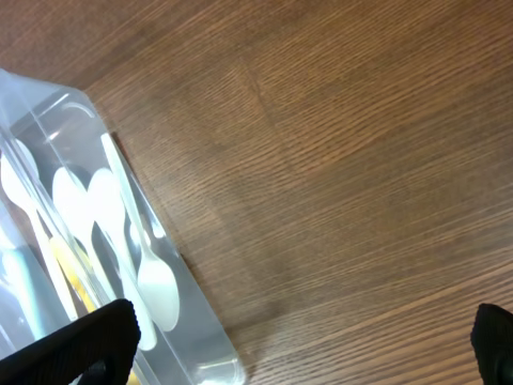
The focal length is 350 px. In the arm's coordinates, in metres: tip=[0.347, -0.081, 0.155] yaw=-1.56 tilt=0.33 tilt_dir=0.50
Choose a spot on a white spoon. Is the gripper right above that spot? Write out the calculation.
White spoon: at (105, 190)
Where the gripper would land: (341, 208)
Gap right in the picture: about -0.198 m
Gap up in the picture: about 0.008 m
Picture right, in the arm's axes = (cos(yaw), sin(yaw)) = (cos(-1.56), sin(-1.56)) = (0.011, -1.000)
Picture up, in the arm's axes = (-sin(yaw), cos(yaw)) = (1.000, 0.011)
Move = gap right * picture right + gap up * picture up = -0.198 * (0.011, -1.000) + 0.008 * (1.000, 0.011) = (0.006, 0.198) m
Goal = tip + move = (0.347, -0.081) + (0.006, 0.198) = (0.353, 0.117) m
Distance to move = sqrt(0.006^2 + 0.198^2) = 0.198 m
Lined up (within 0.02 m)? 0.198 >= 0.02, so no
